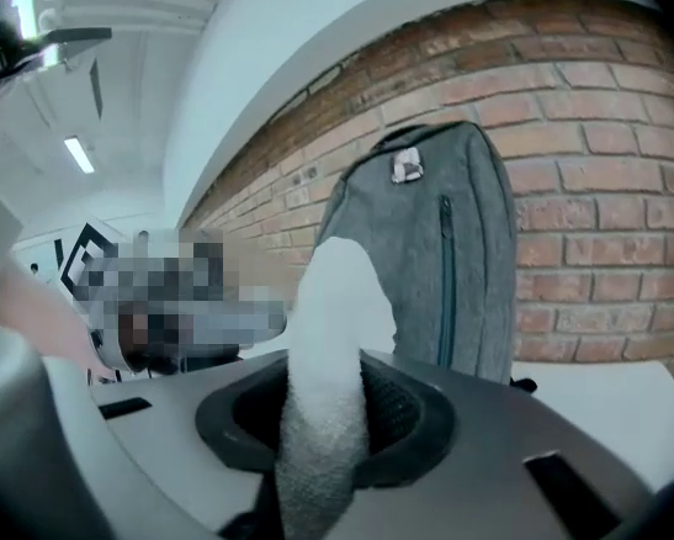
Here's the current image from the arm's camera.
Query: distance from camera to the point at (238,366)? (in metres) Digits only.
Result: 0.075
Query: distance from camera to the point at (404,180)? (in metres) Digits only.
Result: 0.231
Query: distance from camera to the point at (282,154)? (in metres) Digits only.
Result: 0.522
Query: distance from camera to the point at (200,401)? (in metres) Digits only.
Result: 0.045
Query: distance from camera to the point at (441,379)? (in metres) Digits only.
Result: 0.065
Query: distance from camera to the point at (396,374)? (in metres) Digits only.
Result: 0.076
